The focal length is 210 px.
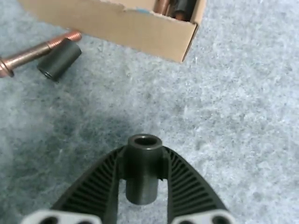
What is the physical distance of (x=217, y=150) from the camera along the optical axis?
0.169 metres

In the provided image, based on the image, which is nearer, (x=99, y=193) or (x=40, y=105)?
(x=99, y=193)

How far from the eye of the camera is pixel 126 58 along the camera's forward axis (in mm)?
192

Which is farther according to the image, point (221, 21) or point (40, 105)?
point (221, 21)

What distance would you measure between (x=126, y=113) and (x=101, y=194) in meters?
0.094

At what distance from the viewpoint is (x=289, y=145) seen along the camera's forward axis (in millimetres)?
177

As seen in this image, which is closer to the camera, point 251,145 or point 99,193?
point 99,193

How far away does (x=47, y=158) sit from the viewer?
0.155 m

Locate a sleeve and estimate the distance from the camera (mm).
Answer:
[141, 170], 113 mm

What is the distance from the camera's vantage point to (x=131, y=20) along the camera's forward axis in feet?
0.527

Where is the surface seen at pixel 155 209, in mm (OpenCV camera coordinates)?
(0, 69, 150)

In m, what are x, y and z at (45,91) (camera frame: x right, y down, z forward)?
(-0.090, -0.017, 0.173)

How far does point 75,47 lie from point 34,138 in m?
0.080

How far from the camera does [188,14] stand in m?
0.198

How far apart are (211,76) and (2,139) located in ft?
0.583

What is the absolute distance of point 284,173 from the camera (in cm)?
16.8

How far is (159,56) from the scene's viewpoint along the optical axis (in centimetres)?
19.5

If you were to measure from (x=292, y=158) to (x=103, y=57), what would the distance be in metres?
0.182
